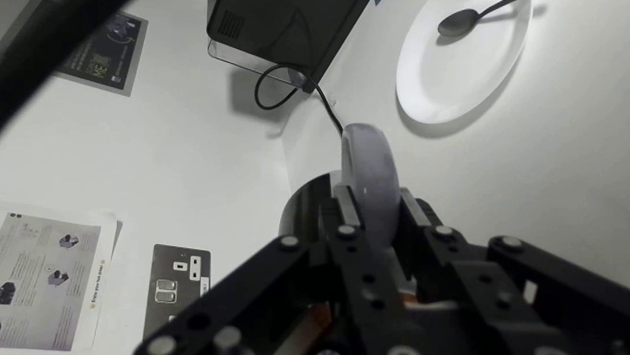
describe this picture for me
a black robot gripper holds a pale grey object over a white surface, with a plate and spoon nearby and a socket and printed sheets on the wall.
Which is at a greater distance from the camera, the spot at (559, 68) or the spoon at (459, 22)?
the spoon at (459, 22)
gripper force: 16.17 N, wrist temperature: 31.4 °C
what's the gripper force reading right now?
the gripper force is 16.17 N.
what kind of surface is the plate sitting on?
it's on a plain white worktop next to a white wall.
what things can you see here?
there's a plate with a spoon on it, a wall socket, some printed sheets, a black cable, a dark appliance and a black gripper holding something pale.
